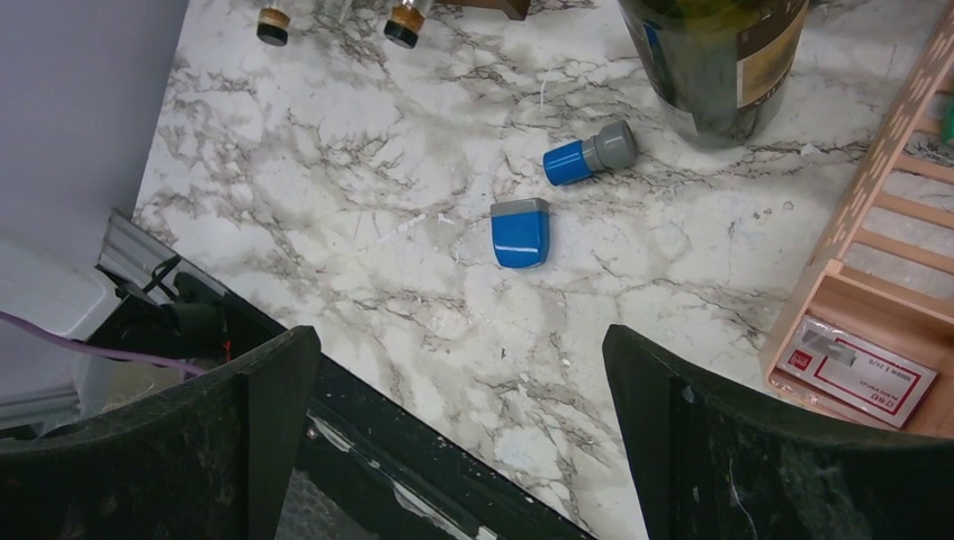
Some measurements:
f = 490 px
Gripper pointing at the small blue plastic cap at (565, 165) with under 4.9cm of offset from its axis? No
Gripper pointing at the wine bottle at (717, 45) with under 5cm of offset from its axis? No
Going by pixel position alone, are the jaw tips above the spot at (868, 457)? Yes.
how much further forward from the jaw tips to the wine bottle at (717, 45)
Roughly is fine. 0.11m ahead.
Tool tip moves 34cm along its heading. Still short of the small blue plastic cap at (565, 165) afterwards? No
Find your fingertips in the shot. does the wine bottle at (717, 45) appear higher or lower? The wine bottle at (717, 45) is higher in the shot.
